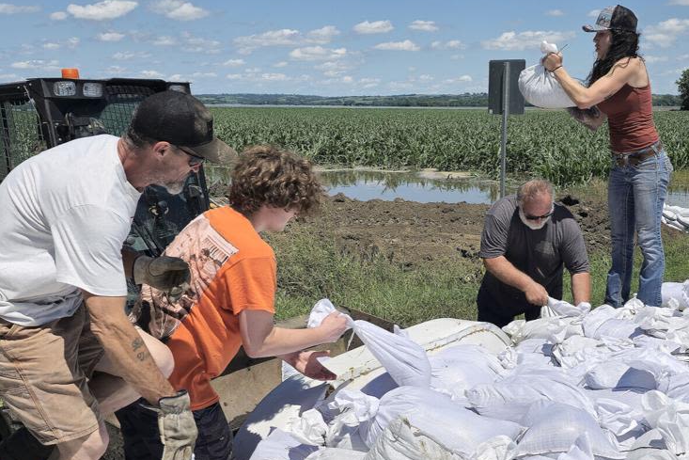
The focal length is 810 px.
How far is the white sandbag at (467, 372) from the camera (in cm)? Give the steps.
Edges: (431, 371), (505, 371)
True span ~ 32.4 cm
Apparent span = 505 - 431 = 74 px
Distance = focal length * true span / apparent span = 810 * 32.4 / 74 = 354.6 cm
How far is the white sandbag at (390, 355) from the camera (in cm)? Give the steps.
Edges: (365, 321), (421, 387)
True span ~ 34.3 cm
Apparent span = sqrt((421 - 365)**2 + (387 - 321)**2) = 87 px
Distance = focal length * true span / apparent span = 810 * 34.3 / 87 = 319.3 cm
